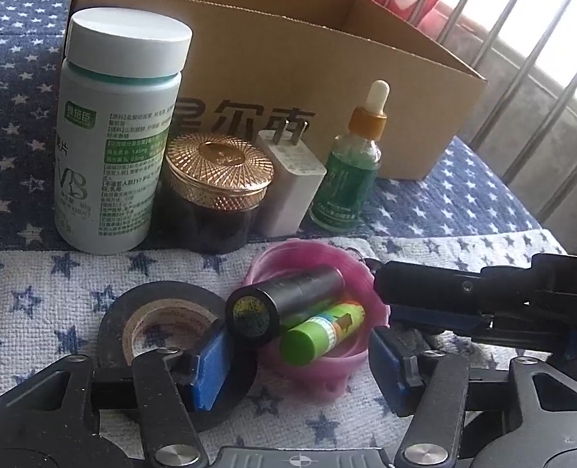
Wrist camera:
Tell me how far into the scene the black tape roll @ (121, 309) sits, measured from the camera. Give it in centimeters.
About 15.9cm
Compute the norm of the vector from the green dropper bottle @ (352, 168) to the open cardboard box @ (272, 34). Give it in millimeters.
About 89mm
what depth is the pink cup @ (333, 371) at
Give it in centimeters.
About 17.3cm
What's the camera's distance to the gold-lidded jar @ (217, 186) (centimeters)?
About 19.0cm
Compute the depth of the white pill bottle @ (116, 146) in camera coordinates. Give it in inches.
About 6.0in
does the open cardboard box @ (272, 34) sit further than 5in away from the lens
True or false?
True
